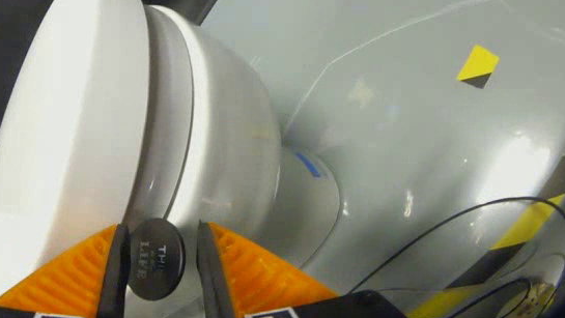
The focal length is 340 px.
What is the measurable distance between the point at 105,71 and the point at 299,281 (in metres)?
0.124

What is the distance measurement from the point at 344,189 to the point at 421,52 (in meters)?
0.221

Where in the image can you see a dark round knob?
(154, 259)

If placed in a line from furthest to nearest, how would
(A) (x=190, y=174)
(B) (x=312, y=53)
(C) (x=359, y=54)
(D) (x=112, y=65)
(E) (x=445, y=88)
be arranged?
1. (B) (x=312, y=53)
2. (C) (x=359, y=54)
3. (E) (x=445, y=88)
4. (A) (x=190, y=174)
5. (D) (x=112, y=65)

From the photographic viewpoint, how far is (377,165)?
412 millimetres

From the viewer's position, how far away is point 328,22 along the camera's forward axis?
1.713 feet

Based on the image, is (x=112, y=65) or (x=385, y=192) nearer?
(x=112, y=65)

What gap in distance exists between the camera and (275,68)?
0.571 m

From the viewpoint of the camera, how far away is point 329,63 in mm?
500

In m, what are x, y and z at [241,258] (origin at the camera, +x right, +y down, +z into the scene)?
(-0.012, 0.041, 0.118)

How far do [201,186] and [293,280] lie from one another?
74mm

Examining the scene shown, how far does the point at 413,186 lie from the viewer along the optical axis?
37.5 cm

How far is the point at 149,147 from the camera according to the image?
5.73 inches

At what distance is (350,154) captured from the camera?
0.440 metres

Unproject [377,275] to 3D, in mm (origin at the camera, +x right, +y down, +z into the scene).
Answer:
(120, 154, 364)

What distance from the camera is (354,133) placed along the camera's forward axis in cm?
44.5

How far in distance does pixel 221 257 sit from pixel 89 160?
7.0 cm

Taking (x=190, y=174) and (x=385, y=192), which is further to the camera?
(x=385, y=192)
